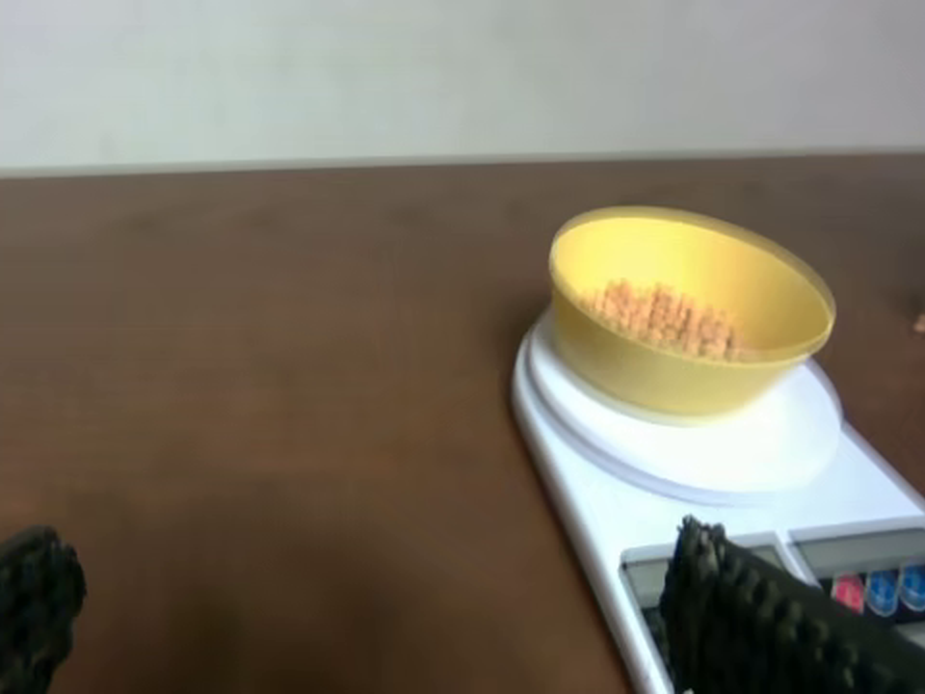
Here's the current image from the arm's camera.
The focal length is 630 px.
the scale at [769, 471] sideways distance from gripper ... 6.5 inches right.
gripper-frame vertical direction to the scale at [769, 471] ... Down.
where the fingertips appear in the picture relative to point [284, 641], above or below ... Above.
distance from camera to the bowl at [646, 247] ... 12.7 inches.
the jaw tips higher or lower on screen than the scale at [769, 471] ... Lower.
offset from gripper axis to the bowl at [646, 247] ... 5.5 inches right and 0.9 inches down.
